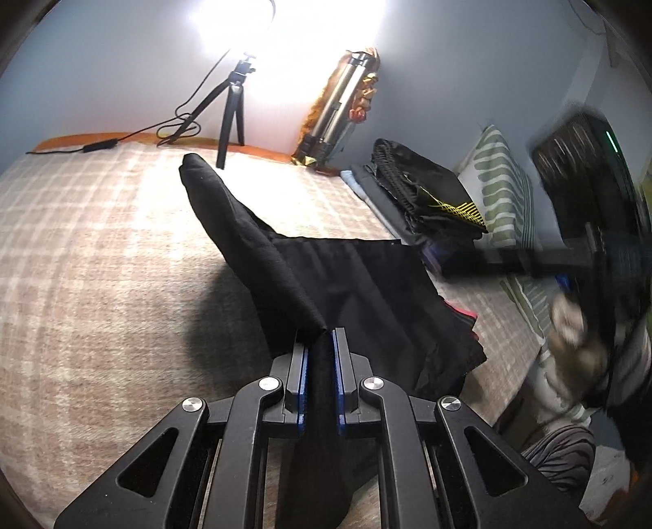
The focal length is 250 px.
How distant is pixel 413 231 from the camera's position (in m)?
0.40

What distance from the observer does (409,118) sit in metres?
0.57

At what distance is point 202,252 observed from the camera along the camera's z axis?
222 millimetres

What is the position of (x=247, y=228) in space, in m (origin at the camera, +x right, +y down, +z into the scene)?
(-0.040, -0.022, 0.129)

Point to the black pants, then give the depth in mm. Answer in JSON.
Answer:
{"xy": [347, 285], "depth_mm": 254}

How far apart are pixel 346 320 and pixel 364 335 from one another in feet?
0.07

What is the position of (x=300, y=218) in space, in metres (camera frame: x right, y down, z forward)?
(-0.031, -0.071, 0.342)

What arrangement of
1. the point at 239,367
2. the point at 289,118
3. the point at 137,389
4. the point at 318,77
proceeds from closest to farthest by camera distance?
the point at 137,389
the point at 239,367
the point at 318,77
the point at 289,118

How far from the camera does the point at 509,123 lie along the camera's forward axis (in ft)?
2.17

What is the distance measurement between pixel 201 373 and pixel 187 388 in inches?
0.62

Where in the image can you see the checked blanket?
[101,244]

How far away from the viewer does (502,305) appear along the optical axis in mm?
496

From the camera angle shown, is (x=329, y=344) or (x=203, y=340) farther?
(x=203, y=340)

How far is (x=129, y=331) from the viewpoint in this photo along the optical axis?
0.14 metres

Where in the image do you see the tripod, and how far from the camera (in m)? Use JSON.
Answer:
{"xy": [232, 109], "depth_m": 0.329}

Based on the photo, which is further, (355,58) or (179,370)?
(355,58)

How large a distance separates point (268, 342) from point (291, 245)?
0.10 metres

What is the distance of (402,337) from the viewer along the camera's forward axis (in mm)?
234

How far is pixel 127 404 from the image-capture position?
0.339 feet

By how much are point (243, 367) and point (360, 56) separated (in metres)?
0.56
